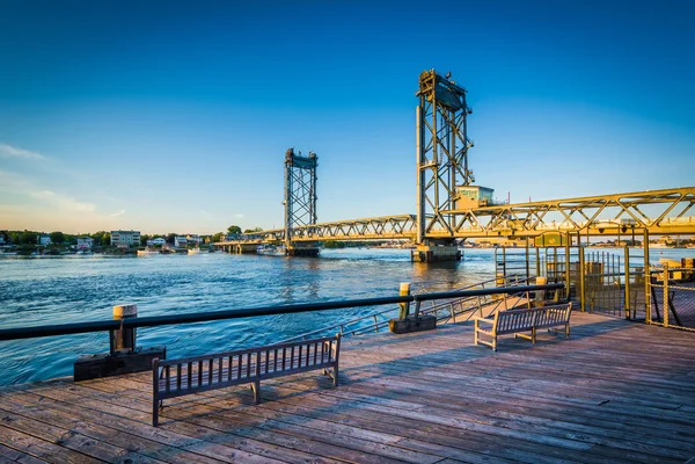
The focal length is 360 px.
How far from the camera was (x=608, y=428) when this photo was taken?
340 cm

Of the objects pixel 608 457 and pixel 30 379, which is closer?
pixel 608 457

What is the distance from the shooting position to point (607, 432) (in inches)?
131

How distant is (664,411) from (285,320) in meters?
14.8

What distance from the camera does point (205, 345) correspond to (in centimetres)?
1295

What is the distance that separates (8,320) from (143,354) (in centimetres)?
1816

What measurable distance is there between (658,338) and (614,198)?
37324 mm

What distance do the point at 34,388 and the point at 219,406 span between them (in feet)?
8.08

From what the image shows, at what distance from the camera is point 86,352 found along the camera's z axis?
490 inches

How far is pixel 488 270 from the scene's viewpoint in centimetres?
4509

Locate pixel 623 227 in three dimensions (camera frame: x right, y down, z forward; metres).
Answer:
(26.72, -0.39, 34.88)

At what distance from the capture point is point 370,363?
546 centimetres

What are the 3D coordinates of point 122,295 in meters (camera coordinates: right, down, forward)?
(-15.85, 4.44, 25.38)

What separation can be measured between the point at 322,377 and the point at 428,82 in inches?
2600

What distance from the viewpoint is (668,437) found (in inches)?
126

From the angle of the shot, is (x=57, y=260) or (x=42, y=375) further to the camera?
(x=57, y=260)

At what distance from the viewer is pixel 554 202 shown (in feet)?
144

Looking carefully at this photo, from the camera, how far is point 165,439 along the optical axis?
10.6 feet

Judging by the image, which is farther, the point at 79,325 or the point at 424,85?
the point at 424,85

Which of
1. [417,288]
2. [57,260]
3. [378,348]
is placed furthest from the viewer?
[57,260]

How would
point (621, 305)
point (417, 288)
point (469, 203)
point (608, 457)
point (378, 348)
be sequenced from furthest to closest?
point (469, 203), point (417, 288), point (621, 305), point (378, 348), point (608, 457)

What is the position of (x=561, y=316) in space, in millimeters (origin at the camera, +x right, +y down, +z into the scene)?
(4086, 1606, 6895)

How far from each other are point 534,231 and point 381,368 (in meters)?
42.8
